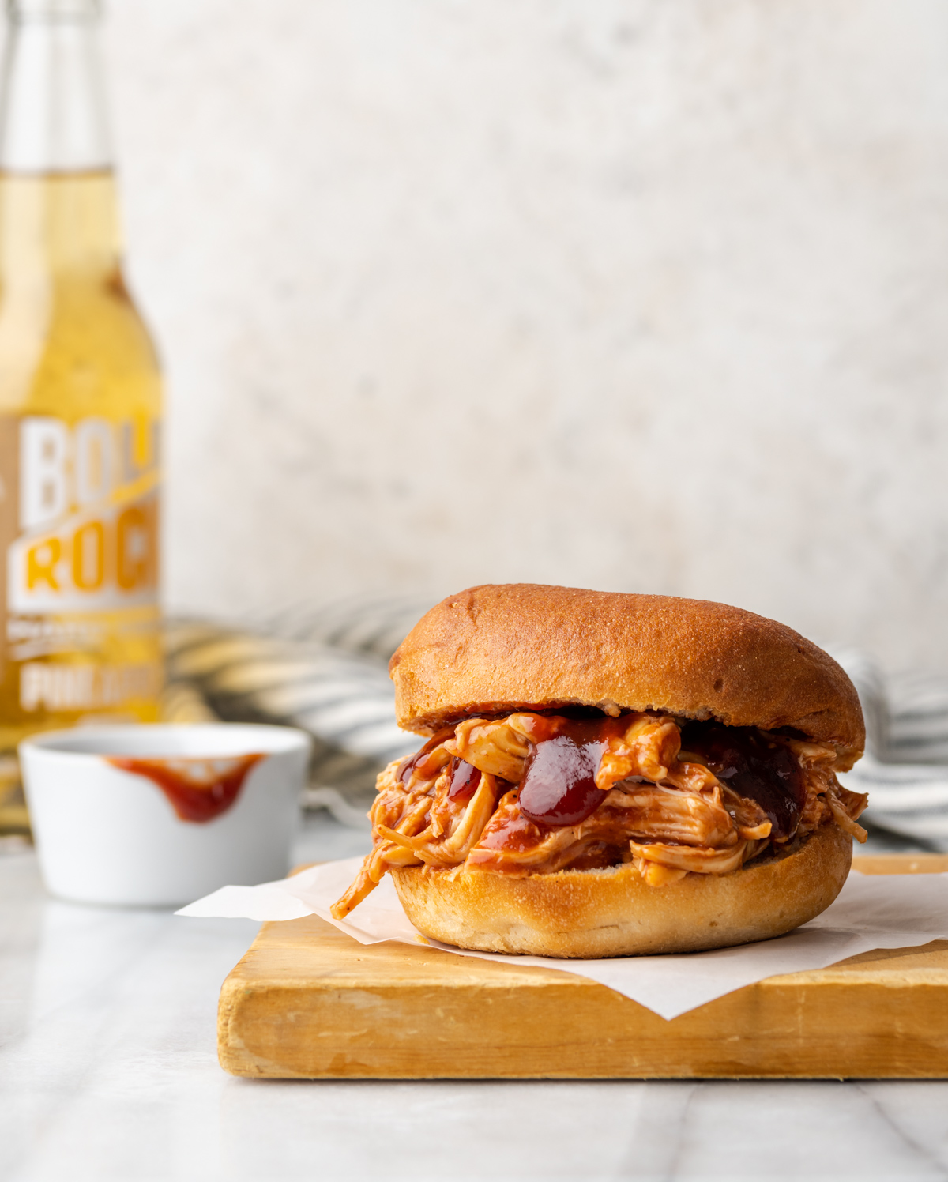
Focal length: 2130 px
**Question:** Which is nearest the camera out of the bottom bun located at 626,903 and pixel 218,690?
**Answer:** the bottom bun located at 626,903

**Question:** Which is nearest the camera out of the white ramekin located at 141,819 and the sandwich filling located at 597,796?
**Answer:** the sandwich filling

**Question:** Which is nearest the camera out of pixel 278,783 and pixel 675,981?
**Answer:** pixel 675,981

